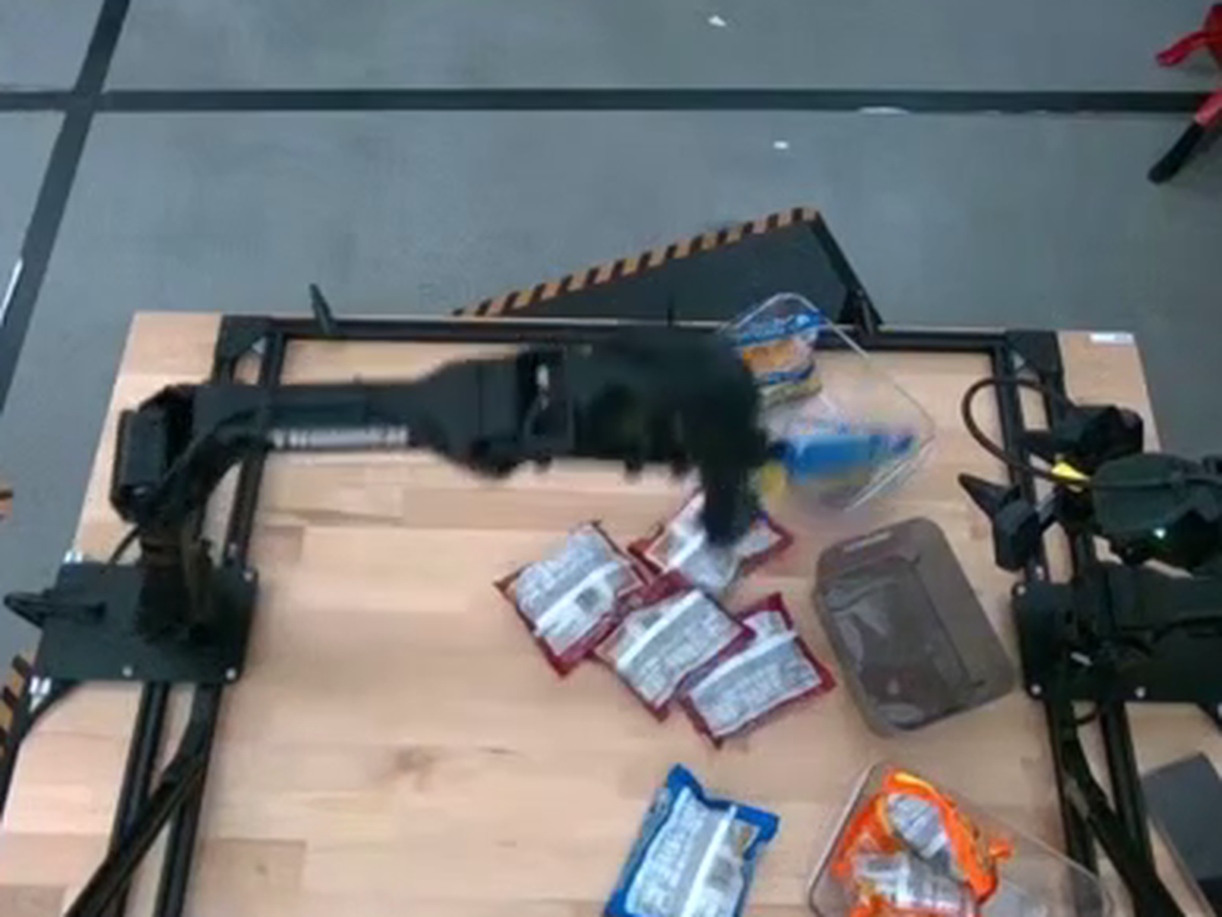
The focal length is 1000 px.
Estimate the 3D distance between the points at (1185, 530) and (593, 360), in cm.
43.5
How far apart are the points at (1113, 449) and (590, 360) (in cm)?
43.0
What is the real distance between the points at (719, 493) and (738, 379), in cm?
8.5
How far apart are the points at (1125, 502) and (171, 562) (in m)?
0.744
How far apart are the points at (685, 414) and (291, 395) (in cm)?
27.2
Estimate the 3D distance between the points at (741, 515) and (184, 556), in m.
0.462
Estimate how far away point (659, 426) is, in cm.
72.2
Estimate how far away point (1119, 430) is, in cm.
78.8
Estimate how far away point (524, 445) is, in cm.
67.3
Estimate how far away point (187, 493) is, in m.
0.683
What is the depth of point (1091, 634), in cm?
91.5
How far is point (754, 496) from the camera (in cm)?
72.5
